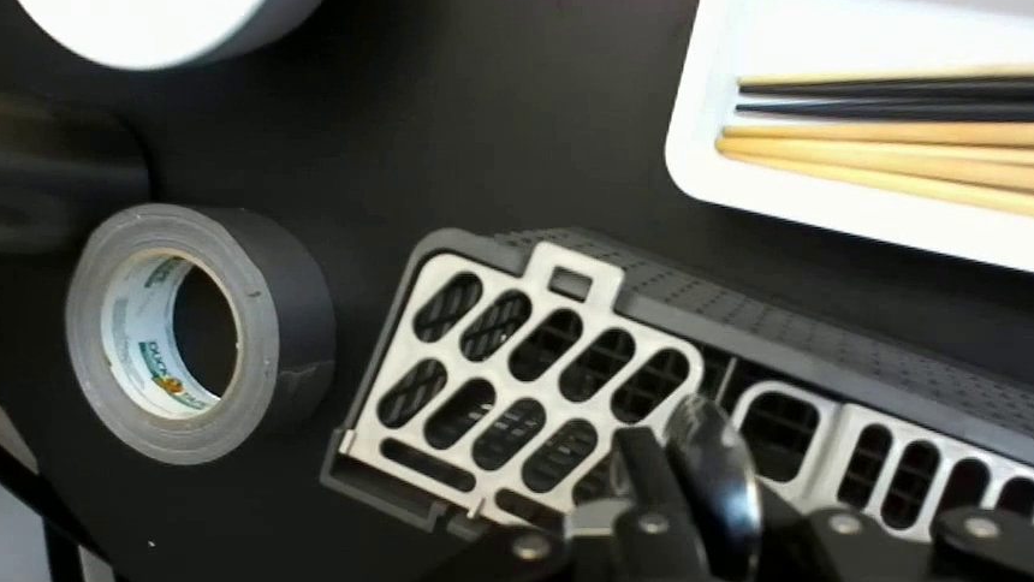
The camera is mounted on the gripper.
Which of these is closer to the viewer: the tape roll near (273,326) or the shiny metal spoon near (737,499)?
shiny metal spoon
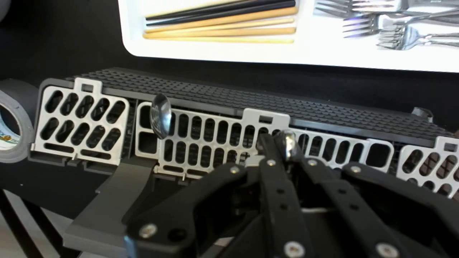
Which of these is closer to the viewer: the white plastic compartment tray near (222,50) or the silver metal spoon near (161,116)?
silver metal spoon
